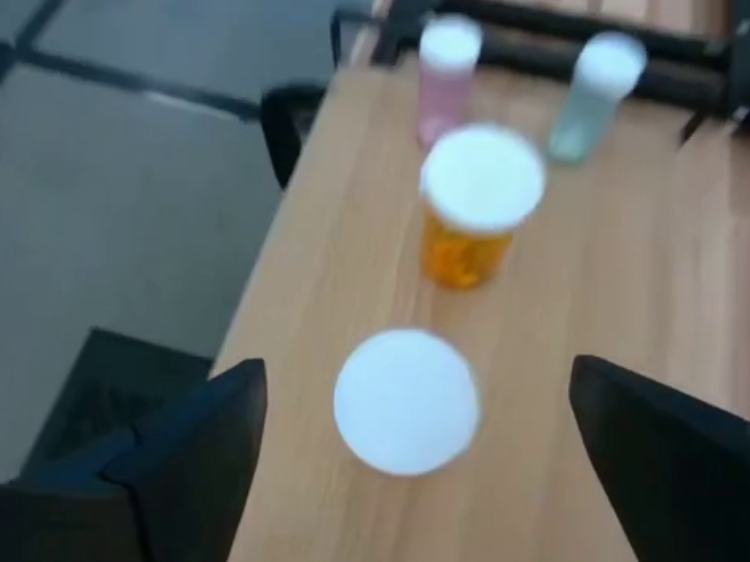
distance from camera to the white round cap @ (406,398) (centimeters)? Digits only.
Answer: 15.5
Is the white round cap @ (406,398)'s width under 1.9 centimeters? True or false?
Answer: False
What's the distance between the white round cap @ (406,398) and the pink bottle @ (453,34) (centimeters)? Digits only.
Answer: 16.2
